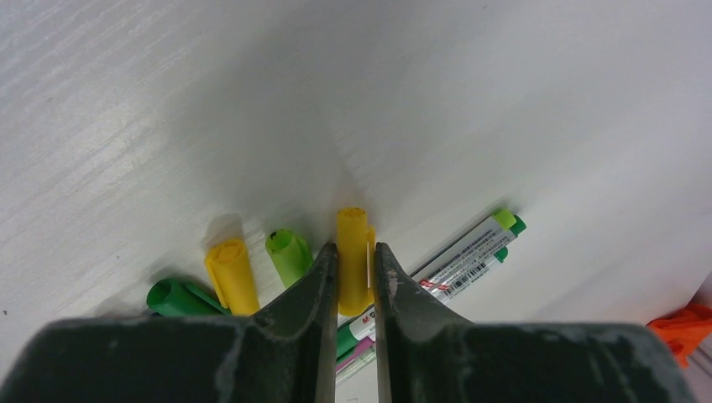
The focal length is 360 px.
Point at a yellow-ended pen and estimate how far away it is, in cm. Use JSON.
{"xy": [226, 259], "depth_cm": 12.1}
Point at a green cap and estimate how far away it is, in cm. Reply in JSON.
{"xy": [176, 298], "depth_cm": 12.4}
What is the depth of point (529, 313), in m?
0.292
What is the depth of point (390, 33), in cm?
9.9
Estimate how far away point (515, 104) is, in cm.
13.4
